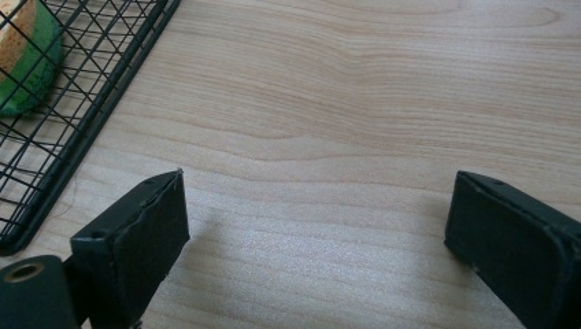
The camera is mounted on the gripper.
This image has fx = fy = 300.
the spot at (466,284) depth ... 9.1cm
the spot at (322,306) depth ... 9.1cm
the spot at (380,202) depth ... 10.5cm
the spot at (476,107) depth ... 12.1cm
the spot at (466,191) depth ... 7.6cm
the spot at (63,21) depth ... 16.1cm
